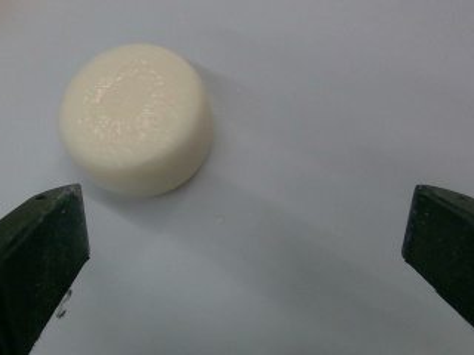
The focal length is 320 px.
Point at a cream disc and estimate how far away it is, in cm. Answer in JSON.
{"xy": [137, 120], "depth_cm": 12.8}
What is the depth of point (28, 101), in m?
0.178
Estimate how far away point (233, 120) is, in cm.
16.2
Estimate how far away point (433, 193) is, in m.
0.080
